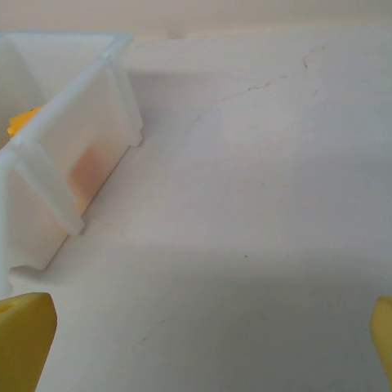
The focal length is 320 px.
Tell me the distance from the camera to the tray wall near (56, 162). Use a full sentence. Relative to the camera, the tray wall near (56, 162) sits at a depth of 7.3 inches.
Measure the point at (390, 335) to the tray wall near (56, 162), straight line. Use a full sentence. The point at (390, 335) and the tray wall near (56, 162) sit about 6.9 inches from each other.
Looking at this photo, what's the depth of the point at (285, 162)? Use a full sentence. From the lens, the point at (285, 162) is about 9.1 inches away.
What's the spatial distance between the point at (48, 321) and the point at (303, 270)? Use a full sentence. The vector from the point at (48, 321) to the point at (303, 270) has a length of 5.2 inches.
Guess how far the point at (48, 321) is from the lens. Use a full sentence. In this image, the depth of the point at (48, 321) is roughly 3.7 inches.
From the camera's viewpoint, is the point at (303, 270) closer in than the point at (44, 335)? Write 1 for yes and 0 for no. 0
